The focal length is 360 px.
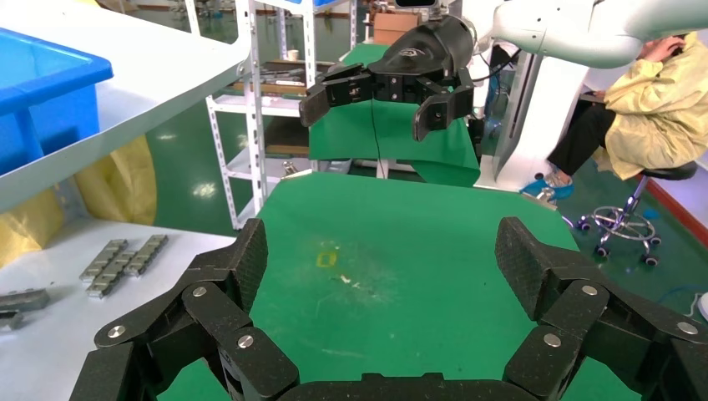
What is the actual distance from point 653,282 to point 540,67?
1175 millimetres

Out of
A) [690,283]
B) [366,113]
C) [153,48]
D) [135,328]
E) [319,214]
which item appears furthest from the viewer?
[690,283]

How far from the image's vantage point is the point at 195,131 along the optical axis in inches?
108.75

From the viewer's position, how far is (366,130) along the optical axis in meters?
1.30

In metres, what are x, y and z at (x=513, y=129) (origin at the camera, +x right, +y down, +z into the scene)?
(0.775, -0.368, 1.776)

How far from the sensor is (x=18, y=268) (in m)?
0.67

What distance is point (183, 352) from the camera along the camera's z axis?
0.332ft

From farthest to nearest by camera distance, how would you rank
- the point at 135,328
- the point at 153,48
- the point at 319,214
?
the point at 319,214
the point at 153,48
the point at 135,328

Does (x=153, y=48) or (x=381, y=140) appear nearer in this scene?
(x=153, y=48)

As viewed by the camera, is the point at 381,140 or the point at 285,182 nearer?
the point at 285,182

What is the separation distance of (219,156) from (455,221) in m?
1.22

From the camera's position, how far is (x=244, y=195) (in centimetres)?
202.9

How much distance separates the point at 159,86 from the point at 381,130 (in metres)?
0.91

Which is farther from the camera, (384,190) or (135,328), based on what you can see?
(384,190)

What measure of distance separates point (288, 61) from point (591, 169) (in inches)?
91.49

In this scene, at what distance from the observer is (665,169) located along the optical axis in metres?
1.54

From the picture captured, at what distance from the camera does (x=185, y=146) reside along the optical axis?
2542mm

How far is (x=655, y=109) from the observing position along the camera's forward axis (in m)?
1.38

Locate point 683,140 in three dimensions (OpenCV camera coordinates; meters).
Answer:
(1.289, -0.252, 1.414)

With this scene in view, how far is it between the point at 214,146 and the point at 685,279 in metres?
2.84

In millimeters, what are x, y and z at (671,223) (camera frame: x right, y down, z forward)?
(1888, 110, 2144)

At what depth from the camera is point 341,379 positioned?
42.1 cm

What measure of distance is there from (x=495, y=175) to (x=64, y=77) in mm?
1917
